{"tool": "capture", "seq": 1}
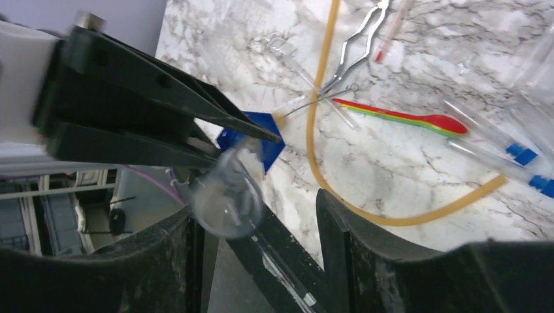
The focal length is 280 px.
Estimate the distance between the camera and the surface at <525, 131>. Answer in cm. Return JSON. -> {"value_cm": 22.1}
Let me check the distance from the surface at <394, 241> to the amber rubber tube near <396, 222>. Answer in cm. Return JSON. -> {"value_cm": 24.1}
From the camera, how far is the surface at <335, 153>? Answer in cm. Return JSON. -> {"value_cm": 34.4}
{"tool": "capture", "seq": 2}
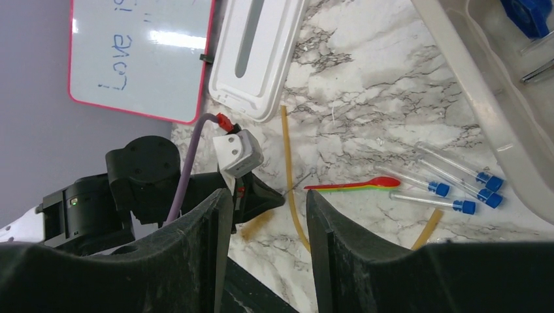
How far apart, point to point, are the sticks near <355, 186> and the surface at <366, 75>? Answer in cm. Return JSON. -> {"value_cm": 14.2}
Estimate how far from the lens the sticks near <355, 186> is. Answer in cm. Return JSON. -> {"value_cm": 36.2}
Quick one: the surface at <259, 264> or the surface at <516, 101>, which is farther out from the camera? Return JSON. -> {"value": "surface at <259, 264>"}
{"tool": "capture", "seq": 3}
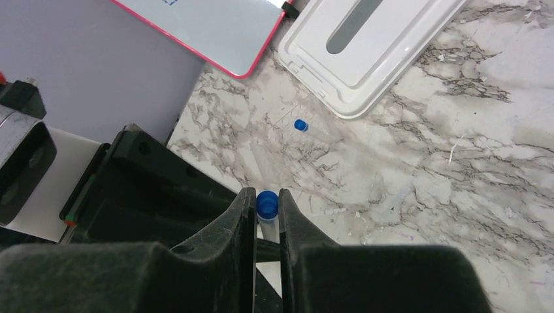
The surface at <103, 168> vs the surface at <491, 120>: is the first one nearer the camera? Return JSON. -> {"value": true}
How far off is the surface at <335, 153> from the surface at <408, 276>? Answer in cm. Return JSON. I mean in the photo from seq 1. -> {"value_cm": 30.2}
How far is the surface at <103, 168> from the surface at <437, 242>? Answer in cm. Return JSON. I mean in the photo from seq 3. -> {"value_cm": 33.1}
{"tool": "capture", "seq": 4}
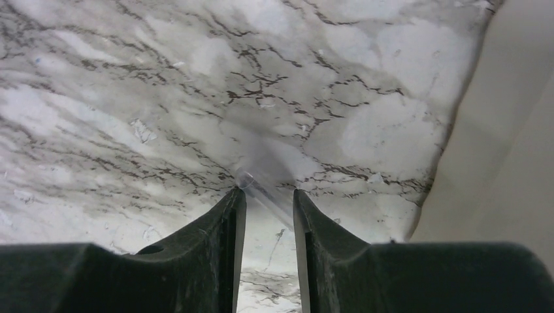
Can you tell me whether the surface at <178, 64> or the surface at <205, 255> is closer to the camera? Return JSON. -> {"value": "surface at <205, 255>"}
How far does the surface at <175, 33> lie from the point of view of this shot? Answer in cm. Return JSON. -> {"value_cm": 10.3}
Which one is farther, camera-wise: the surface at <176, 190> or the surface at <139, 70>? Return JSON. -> {"value": "surface at <176, 190>"}
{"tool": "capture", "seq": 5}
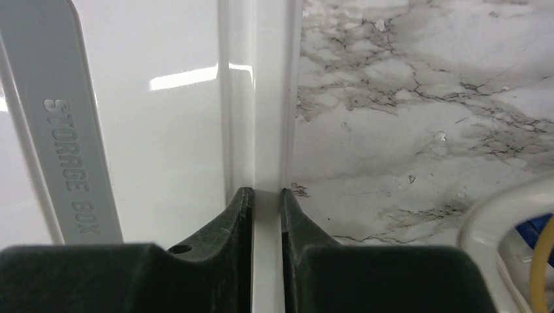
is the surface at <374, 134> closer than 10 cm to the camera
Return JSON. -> {"value": false}
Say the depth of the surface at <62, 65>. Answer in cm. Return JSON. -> {"value_cm": 14.2}
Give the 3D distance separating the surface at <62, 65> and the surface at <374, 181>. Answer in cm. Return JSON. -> {"value_cm": 25.1}
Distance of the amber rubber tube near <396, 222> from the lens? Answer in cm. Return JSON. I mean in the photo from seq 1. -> {"value_cm": 29.6}
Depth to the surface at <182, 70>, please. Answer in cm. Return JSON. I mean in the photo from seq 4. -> {"value_cm": 11.1}
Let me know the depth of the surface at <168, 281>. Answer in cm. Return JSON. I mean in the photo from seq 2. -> {"value_cm": 6.6}
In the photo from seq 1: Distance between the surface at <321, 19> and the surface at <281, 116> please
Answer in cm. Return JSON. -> {"value_cm": 13.4}
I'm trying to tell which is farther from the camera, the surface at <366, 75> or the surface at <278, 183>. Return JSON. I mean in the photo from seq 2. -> {"value": "surface at <278, 183>"}
